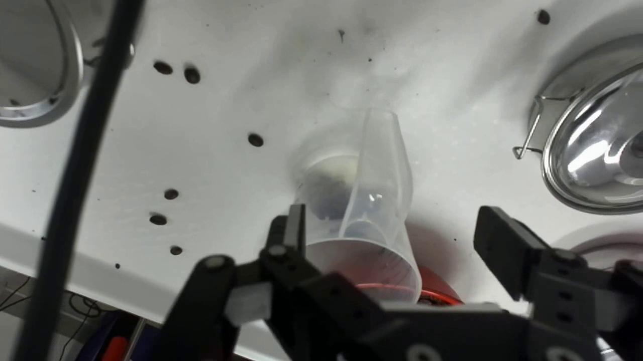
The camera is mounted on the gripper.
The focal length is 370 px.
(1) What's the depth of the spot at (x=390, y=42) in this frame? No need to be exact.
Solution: Roughly 0.20 m.
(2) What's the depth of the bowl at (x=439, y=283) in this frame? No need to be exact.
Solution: Roughly 0.28 m.
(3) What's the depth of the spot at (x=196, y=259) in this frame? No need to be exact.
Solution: Roughly 0.33 m.
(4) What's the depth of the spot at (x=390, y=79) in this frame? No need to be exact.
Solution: Roughly 0.22 m.
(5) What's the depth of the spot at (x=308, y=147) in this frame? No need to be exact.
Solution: Roughly 0.25 m.
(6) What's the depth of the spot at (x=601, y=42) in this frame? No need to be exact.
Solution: Roughly 0.20 m.
